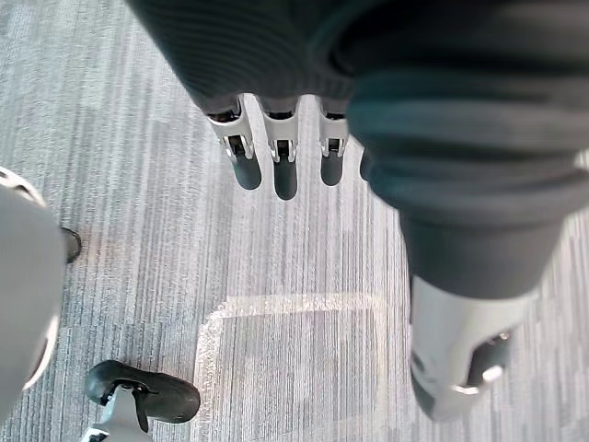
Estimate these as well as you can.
**Camera-to-point [147, 151] range, in metres?**
0.518 m

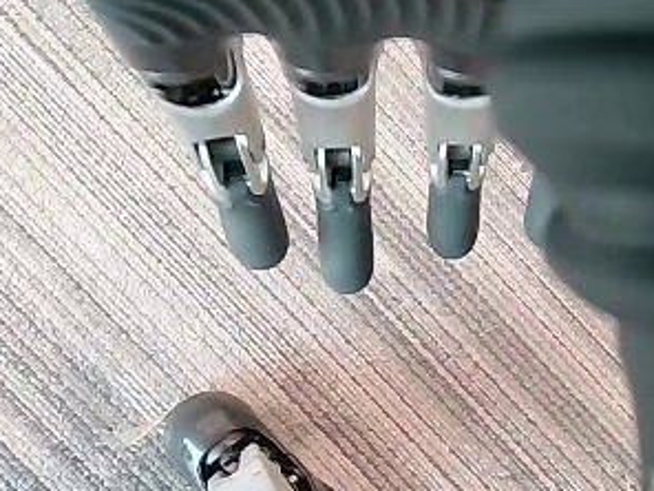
**Camera-to-point [217, 403] range, in metres?**
0.453 m

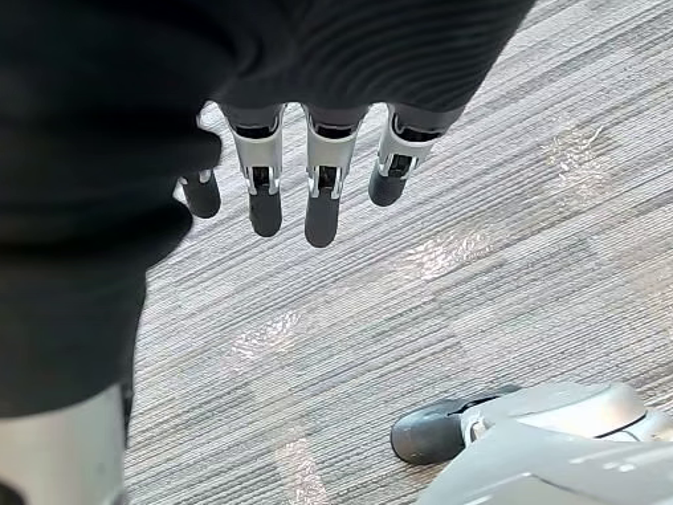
**Camera-to-point [141, 488] range, in metres?**
0.593 m

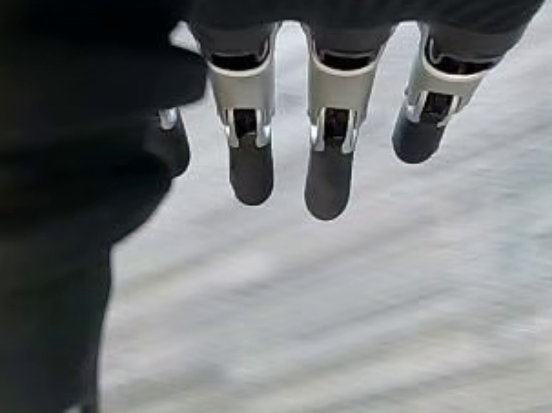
**Camera-to-point [266, 410] range, in metres?**
0.659 m

